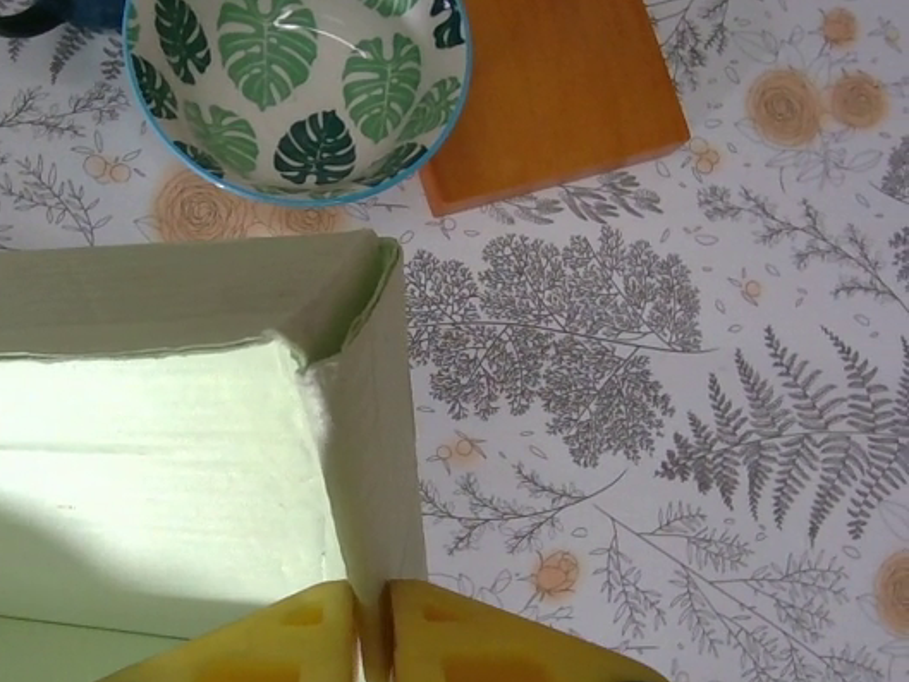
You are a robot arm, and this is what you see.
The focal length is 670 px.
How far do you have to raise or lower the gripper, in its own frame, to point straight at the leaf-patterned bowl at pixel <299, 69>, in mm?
64 mm up
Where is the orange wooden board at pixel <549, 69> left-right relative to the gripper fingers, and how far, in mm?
81 mm to the right
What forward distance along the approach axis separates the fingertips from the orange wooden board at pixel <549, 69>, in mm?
246 mm
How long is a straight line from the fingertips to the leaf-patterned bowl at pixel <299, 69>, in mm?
248 mm
